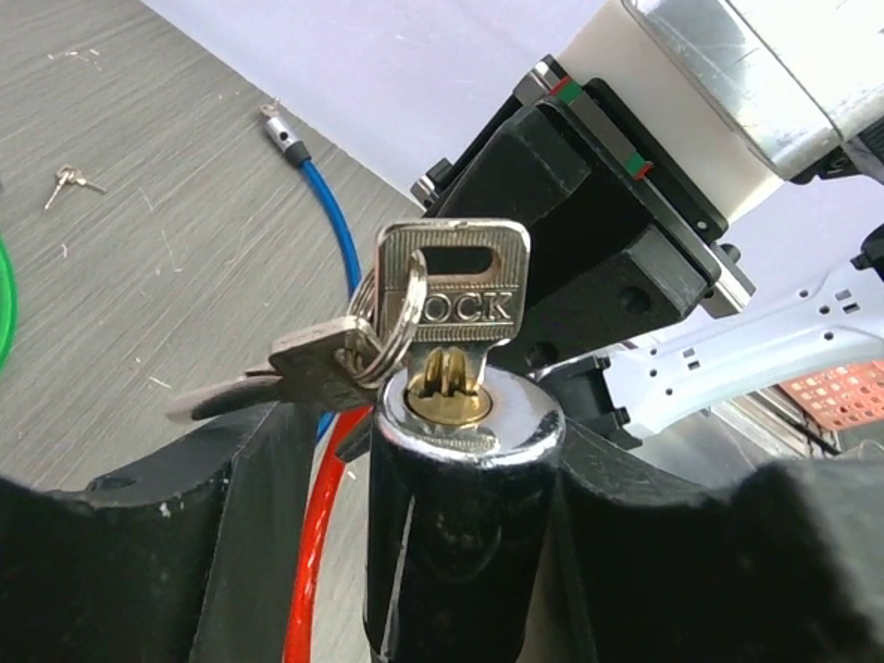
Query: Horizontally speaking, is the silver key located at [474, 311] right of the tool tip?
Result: yes
